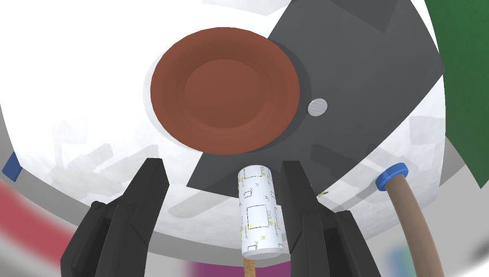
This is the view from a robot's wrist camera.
[request] Can you tell me the distance from the gripper's fingers to the can? (in centimetres) Tell me briefly.
[reply] 14.9 cm, roughly.
[request] To center the gripper on the coin, go left or right? Tell me briefly.
[reply] Easy: right.
[request] Please say whether the surface at x=274, y=66 lies to the right of the robot's hand.
[reply] yes
